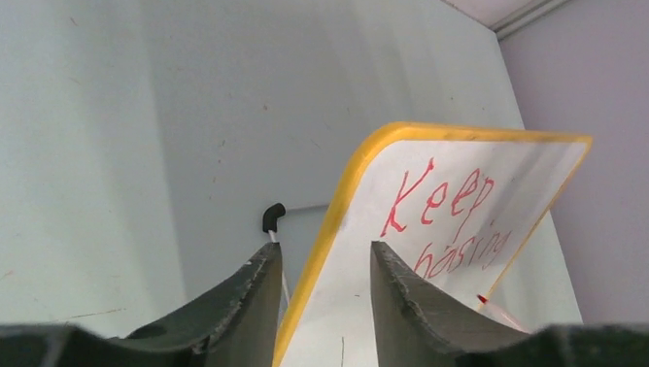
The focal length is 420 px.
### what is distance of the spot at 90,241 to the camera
23.7 cm

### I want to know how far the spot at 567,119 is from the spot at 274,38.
60.4 cm

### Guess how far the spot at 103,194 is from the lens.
25.0 cm

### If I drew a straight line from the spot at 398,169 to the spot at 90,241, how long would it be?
18.1 cm

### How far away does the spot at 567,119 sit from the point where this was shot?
75.0 cm

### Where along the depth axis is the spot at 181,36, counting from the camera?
32.2 cm

